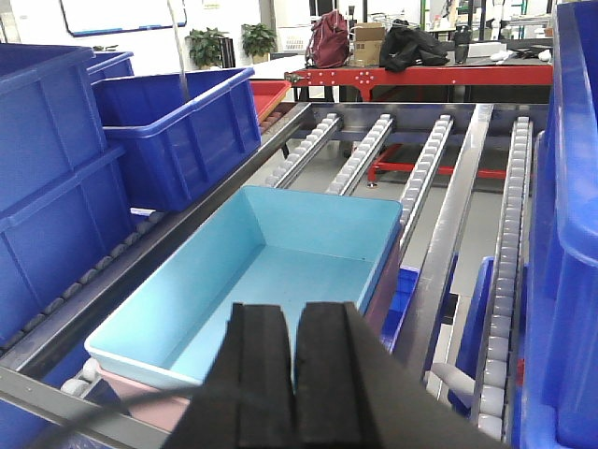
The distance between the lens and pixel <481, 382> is 0.522 m.
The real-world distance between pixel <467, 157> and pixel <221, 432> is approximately 0.954 m.
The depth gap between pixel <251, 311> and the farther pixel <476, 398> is 0.393 m.
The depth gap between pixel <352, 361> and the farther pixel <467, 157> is 0.855 m.
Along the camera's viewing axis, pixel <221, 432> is 0.074 m out.
